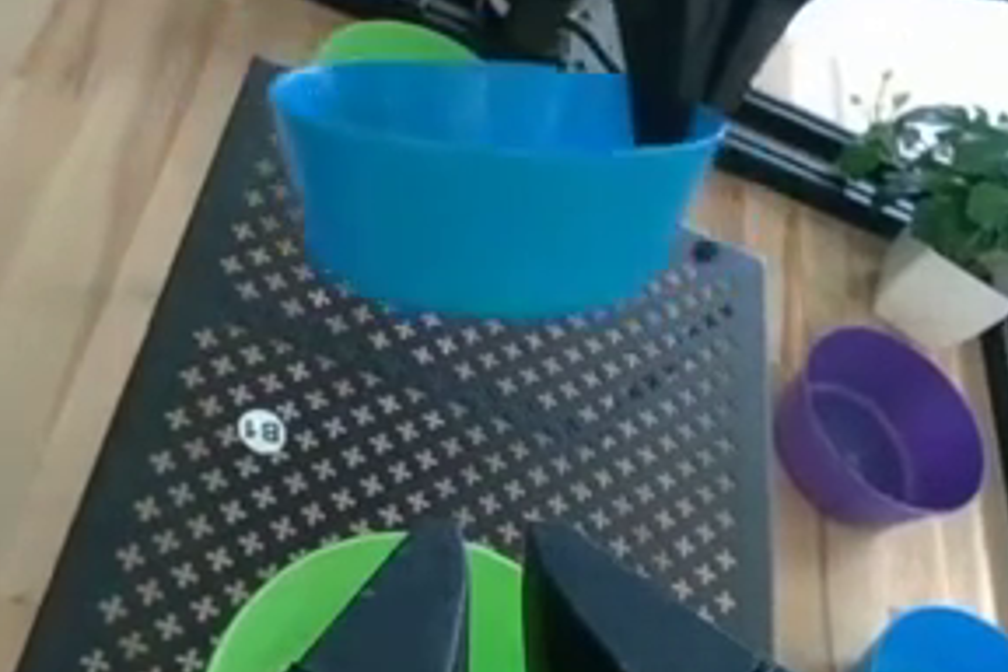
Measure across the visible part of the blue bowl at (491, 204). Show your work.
True span ≈ 9.5 cm
Edge pixels: (299, 190), (694, 190)
Span in the image = 694 - 299 = 395 px
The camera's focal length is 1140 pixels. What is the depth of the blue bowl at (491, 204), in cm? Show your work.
Distance = focal length * true span / span in the image = 1140 * 9.5 / 395 = 27.4 cm
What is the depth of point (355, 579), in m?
0.295
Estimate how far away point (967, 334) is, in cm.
71.3
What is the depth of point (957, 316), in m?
0.708
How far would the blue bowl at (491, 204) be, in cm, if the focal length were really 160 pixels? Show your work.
Distance = focal length * true span / span in the image = 160 * 9.5 / 395 = 3.8 cm
